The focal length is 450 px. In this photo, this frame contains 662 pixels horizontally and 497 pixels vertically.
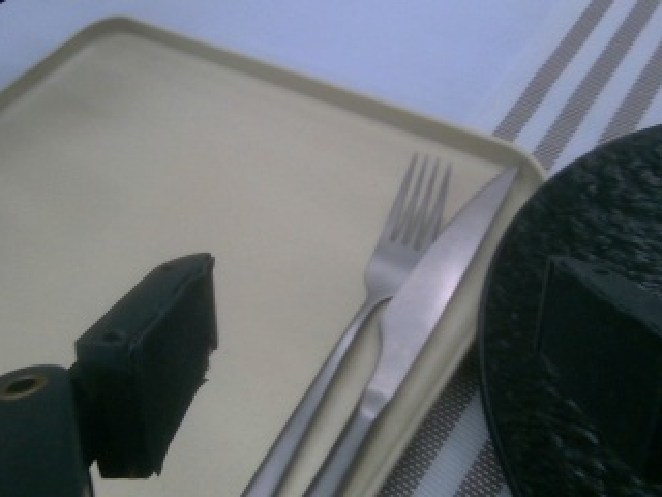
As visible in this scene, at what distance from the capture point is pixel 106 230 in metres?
0.252

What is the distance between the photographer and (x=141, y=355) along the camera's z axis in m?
0.067

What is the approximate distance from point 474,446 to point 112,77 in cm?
33.9

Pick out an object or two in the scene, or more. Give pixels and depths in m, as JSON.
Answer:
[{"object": "fork", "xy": [414, 212], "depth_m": 0.214}, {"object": "black plate", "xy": [642, 208], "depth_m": 0.171}, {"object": "knife", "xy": [460, 235], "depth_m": 0.198}, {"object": "striped mat", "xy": [611, 71], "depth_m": 0.238}, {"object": "tray", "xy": [104, 156], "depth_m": 0.286}]

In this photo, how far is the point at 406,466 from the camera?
0.157m

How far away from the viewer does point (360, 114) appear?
25.6 centimetres

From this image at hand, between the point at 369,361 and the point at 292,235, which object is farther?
the point at 292,235

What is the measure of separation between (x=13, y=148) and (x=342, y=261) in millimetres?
260

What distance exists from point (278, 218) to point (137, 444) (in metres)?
0.168

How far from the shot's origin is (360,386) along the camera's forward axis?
17.5 centimetres

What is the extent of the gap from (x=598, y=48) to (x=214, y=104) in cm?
23.1

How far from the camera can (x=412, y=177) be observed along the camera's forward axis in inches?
8.89

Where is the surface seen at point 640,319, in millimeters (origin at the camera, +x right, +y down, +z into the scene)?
(47, 11, 68)

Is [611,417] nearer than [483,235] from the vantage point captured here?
Yes

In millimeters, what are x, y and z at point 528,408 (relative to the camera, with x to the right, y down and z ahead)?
(62, 50, 140)

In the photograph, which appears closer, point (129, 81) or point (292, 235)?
point (292, 235)

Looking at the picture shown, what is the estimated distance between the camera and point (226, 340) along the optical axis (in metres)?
0.200

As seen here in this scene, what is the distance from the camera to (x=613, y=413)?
7.3 cm
